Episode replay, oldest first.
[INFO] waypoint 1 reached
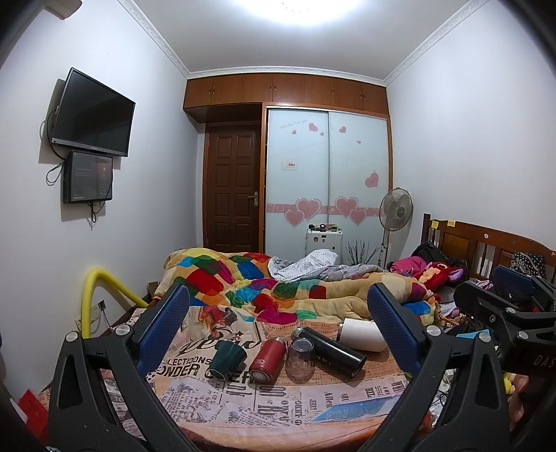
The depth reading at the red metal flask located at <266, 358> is 415 millimetres.
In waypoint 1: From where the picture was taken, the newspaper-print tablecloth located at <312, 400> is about 341 millimetres away.
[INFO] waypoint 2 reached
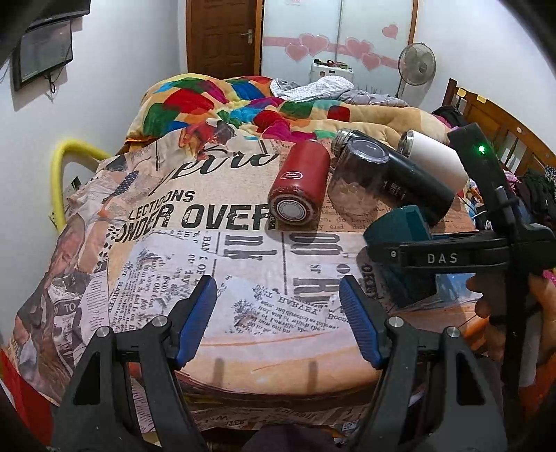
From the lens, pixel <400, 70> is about 1205 millimetres away.
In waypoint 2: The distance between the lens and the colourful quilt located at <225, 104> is 722 millimetres.
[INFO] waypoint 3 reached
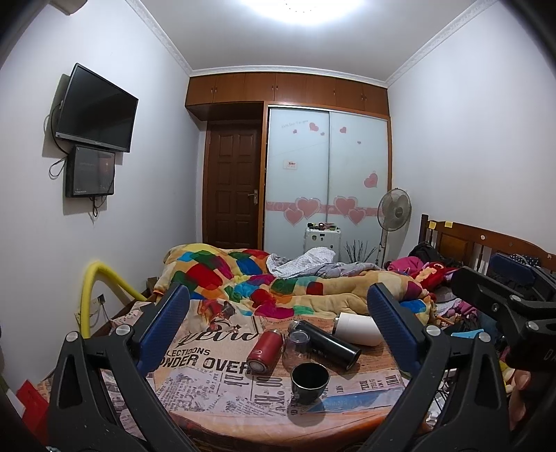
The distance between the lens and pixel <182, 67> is 1871 millimetres.
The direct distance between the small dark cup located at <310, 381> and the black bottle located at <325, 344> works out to 121 millimetres.
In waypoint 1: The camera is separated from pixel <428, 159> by 1545 millimetres.
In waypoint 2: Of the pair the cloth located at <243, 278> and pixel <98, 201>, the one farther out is pixel <98, 201>.
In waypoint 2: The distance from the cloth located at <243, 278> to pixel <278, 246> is 54 millimetres.
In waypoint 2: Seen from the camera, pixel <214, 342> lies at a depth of 167 millimetres.
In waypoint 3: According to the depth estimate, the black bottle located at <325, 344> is 457 millimetres from the camera.
